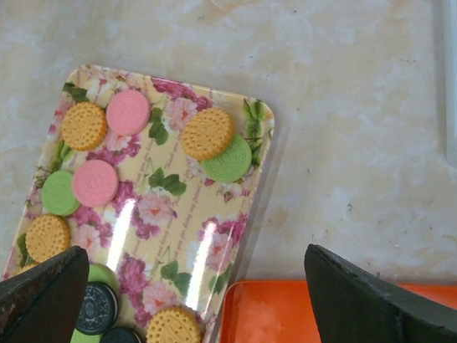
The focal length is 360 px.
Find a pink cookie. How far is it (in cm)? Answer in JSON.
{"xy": [95, 180], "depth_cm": 33.9}
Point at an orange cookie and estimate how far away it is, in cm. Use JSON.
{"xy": [209, 130], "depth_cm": 30.6}
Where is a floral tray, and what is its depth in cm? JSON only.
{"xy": [162, 236], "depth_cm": 32.7}
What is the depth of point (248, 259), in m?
0.308
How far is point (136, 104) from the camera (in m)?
0.342
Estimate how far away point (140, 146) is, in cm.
34.2
